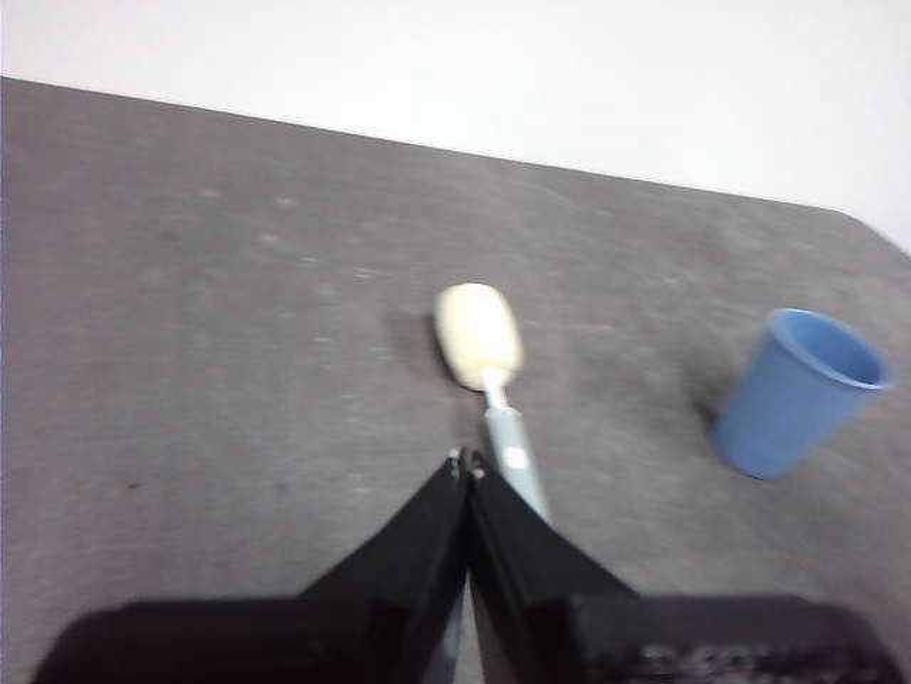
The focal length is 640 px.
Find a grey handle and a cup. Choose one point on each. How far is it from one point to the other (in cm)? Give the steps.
Grey handle: at (504, 421), depth ≈ 41.8 cm
Cup: at (814, 371), depth ≈ 41.3 cm
Offset in the image plane ≈ 20.0 cm
Depth offset = 41.8 − 41.3 = 0.5 cm
Distance = √(offset in the image plane² + depth offset²) = √(20.0² + 0.5²) = 20.0 cm
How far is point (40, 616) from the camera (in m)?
0.271
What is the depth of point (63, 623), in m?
0.272
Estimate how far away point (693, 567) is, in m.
0.394
